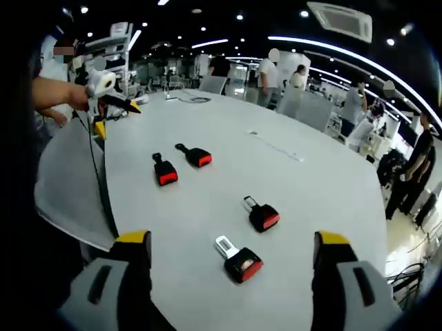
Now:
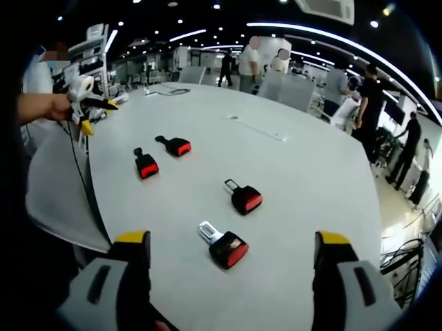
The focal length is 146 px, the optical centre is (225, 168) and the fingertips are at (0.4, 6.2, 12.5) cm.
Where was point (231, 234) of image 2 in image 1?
[247, 250]
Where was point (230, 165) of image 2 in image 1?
[248, 181]
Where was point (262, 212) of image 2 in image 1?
[278, 231]
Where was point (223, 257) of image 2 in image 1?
[238, 272]
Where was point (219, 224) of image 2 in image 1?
[236, 240]
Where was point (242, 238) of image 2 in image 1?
[258, 255]
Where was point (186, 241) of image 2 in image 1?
[202, 253]
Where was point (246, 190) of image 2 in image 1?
[264, 208]
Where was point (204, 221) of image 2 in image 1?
[221, 235]
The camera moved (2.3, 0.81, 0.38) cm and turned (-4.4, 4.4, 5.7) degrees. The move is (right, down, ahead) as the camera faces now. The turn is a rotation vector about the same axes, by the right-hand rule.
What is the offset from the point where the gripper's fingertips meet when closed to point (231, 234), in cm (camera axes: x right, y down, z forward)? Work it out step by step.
Match in image 1: (247, 250)
Lens distortion: too large to triangulate
Estimated depth ≈ 20.8 cm
Right of the camera ≈ 0.8 cm
Down from the camera ≈ 10.2 cm
From the fingertips = (right, down, depth) − fingertips = (0.8, 10.2, 20.8) − (0.4, 6.2, 12.5) = (0.4, 4.0, 8.3) cm
Is that point where the fingertips would close? no
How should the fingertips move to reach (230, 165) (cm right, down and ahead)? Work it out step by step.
Match in image 1: (248, 181)
Lens distortion: small
Corrected for the turn = (248, 181) rotated by (4.4, -4.4, -5.7) degrees = (237, 168)
Disparity in x = 237 − 230 = 7 px, too small to triangulate
Estimated depth ≈ 37.9 cm
Right of the camera ≈ 1.2 cm
Down from the camera ≈ -0.9 cm
From the fingertips = (right, down, depth) − fingertips = (1.2, -0.9, 37.9) − (0.4, 6.2, 12.5) = (0.8, -7.1, 25.4) cm
Is that point where the fingertips would close? no
